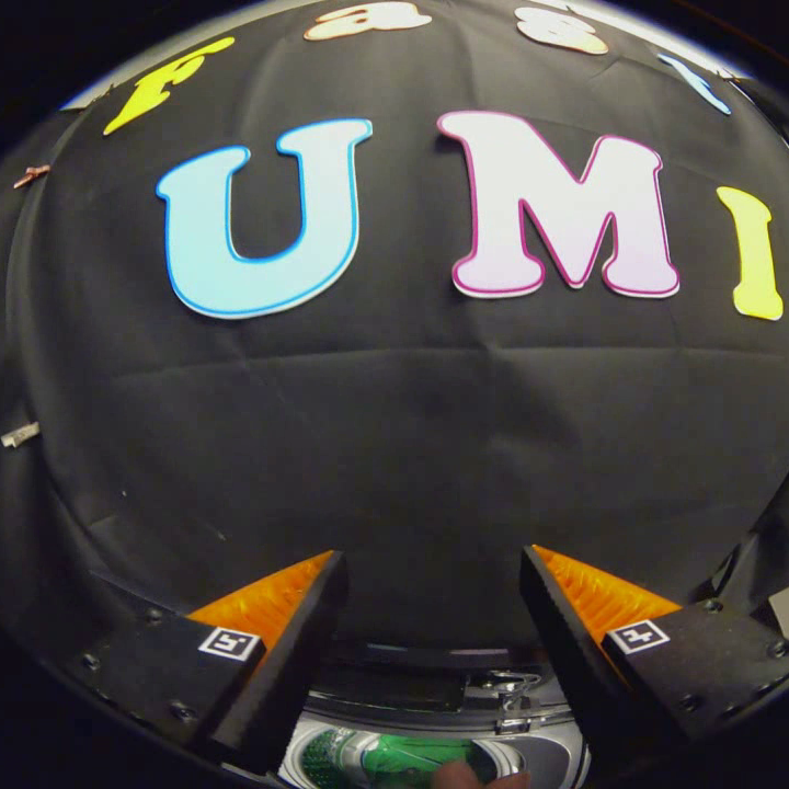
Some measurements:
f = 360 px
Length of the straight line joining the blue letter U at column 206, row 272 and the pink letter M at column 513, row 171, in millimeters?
429 mm

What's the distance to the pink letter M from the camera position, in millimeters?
356 mm

